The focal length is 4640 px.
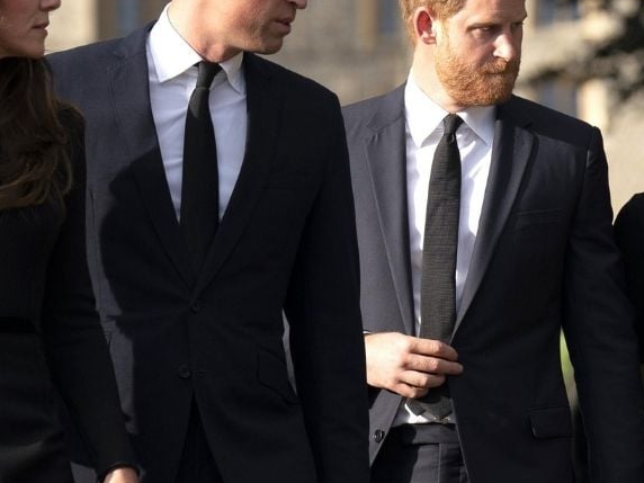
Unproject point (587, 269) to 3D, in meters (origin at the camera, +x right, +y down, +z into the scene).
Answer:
(0.57, 0.06, 9.99)

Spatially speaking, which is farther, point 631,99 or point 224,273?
point 631,99

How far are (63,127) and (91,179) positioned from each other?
763 mm

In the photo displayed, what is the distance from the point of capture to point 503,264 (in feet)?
32.6

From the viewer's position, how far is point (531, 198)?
1002cm

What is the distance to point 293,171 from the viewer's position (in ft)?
30.1

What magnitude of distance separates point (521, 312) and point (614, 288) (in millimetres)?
211

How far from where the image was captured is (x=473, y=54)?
9.81 meters

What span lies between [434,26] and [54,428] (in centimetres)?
214

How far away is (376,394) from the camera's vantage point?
10.0 m

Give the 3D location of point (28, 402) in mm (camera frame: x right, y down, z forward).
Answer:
(-505, 277, 7996)

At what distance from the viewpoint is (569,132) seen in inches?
403

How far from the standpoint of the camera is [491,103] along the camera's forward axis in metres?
9.90

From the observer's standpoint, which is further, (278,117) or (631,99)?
(631,99)

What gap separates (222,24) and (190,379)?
73 cm

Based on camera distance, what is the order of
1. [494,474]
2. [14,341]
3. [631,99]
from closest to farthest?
[14,341]
[494,474]
[631,99]

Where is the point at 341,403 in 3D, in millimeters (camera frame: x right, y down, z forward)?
(39, 321, 9198)

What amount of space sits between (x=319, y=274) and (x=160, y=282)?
421mm

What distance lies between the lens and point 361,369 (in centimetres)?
922

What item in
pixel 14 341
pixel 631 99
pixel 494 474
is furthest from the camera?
pixel 631 99

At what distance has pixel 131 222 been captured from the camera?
8954mm

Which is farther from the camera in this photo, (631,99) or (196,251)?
(631,99)

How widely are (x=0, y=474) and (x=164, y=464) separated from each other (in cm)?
98
